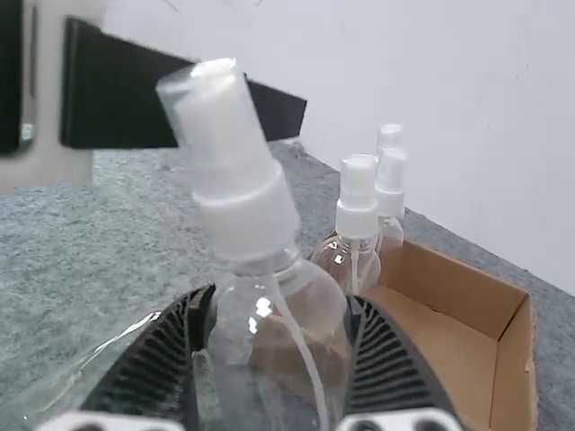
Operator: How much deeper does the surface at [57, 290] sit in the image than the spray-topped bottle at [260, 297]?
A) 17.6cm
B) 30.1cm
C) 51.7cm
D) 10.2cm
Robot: A)
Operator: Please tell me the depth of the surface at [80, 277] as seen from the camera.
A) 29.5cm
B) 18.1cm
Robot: A)
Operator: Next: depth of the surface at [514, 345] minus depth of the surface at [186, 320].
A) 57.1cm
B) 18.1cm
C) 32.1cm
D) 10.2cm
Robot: B)
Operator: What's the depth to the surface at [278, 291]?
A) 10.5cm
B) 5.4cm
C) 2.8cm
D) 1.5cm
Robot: A)
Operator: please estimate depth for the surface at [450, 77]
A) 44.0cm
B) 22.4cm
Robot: A)
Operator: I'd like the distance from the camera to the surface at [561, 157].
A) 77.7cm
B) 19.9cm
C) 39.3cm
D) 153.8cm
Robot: C)
